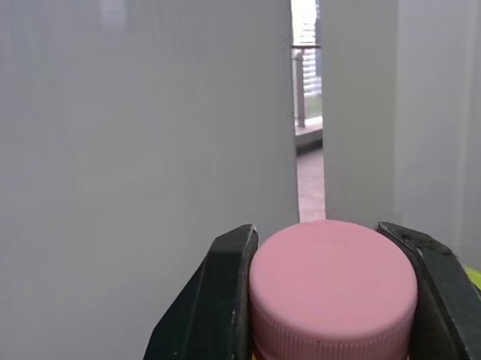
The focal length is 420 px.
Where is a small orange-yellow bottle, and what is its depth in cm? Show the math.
Position in the image: (335, 290)
Edge pixels: (253, 334), (409, 333)
Size in pixels = sqrt((409 - 253)^2 + (334 - 333)^2) = 156 px
Physical size ≈ 2.7 cm
Depth = focal length * physical size / size in pixels = 420 * 2.7 / 156 = 7.3 cm
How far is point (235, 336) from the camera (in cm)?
6.1
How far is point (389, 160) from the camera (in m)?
0.86
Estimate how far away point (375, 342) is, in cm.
6.5
